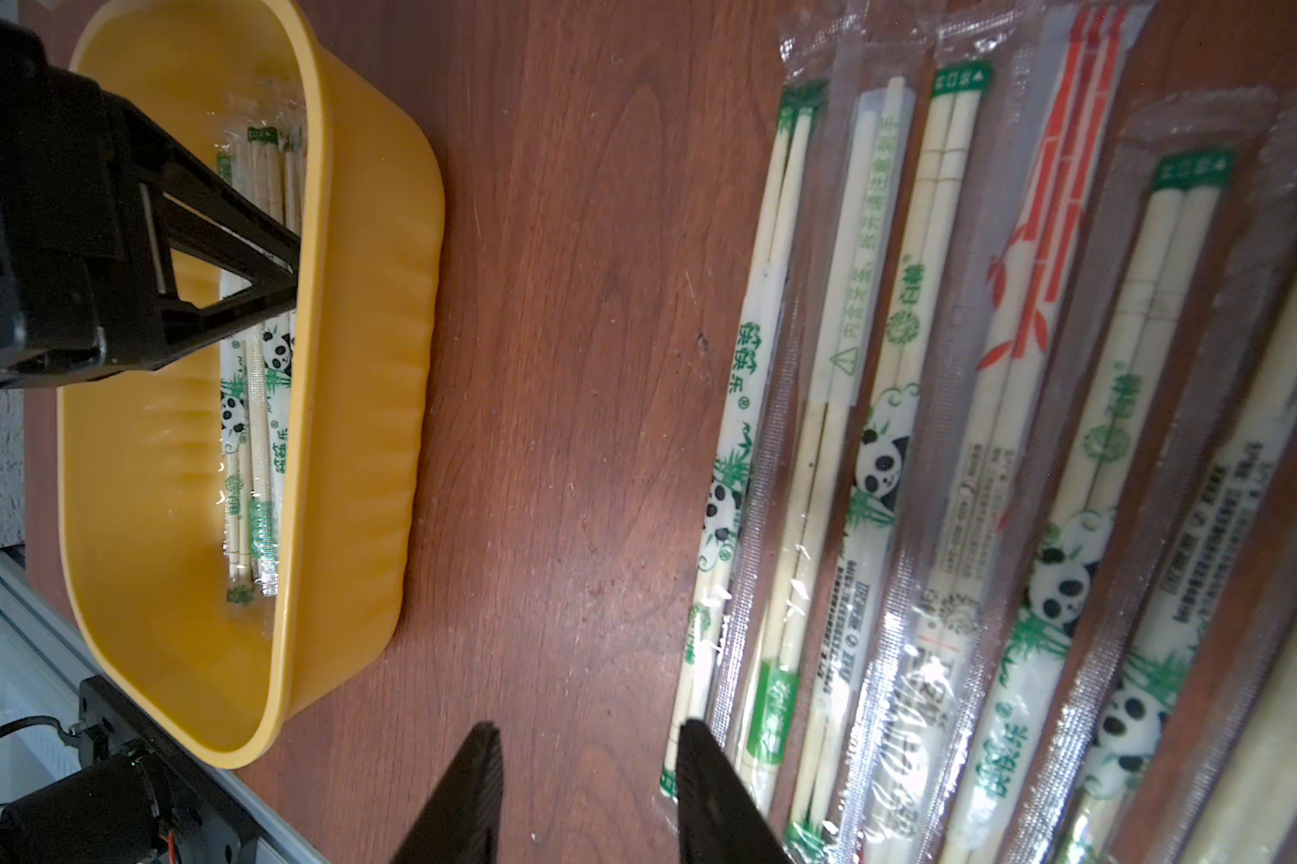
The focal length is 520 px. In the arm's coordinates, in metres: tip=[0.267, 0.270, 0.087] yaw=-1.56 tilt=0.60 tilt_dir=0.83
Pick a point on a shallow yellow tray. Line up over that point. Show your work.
Shallow yellow tray: at (217, 680)
Where the gripper would land: (707, 626)
Error right in the picture ~ -0.199 m
Error up in the picture ~ -0.045 m
Picture right, in the arm's axes = (cos(yaw), sin(yaw)) = (cos(-1.56), sin(-1.56)) = (0.011, -1.000)
Picture up, in the arm's axes = (-sin(yaw), cos(yaw)) = (1.000, 0.011)
Move = error right * picture right + error up * picture up = -0.199 * (0.011, -1.000) + (-0.045) * (1.000, 0.011) = (-0.047, 0.199) m
New position = tip + move = (0.267, 0.270) + (-0.047, 0.199) = (0.220, 0.469) m
Distance to move = sqrt((-0.047)**2 + 0.199**2) = 0.204 m
Lined up before the move (within 0.02 m)? 0.204 >= 0.02, so no
